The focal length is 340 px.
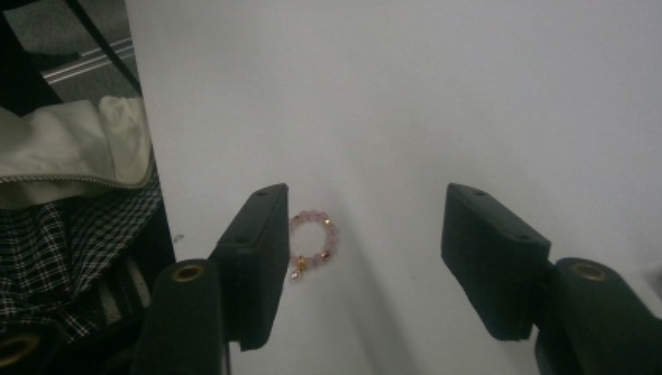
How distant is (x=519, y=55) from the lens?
19.3cm

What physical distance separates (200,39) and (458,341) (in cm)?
21.9

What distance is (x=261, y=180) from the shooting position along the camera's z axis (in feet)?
0.565

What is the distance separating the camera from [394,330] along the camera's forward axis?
142 mm

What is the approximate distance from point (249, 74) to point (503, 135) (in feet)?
0.475

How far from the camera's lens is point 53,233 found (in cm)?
18.1

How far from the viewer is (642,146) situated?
167 millimetres

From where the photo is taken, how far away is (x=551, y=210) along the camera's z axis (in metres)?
0.157

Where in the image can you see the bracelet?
(313, 242)

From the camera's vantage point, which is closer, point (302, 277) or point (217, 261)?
point (217, 261)

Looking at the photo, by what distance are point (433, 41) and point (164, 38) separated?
0.168 metres

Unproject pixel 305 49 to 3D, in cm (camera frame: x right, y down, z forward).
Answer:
(-1.5, -8.3, 20.4)

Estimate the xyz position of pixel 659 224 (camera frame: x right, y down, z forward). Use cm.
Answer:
(14.8, 1.7, 15.2)

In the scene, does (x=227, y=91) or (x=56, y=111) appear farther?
(x=56, y=111)

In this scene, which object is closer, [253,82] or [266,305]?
[266,305]

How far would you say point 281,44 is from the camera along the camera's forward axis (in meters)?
0.207

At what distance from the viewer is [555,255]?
149 millimetres

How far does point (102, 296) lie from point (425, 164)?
19.0 cm
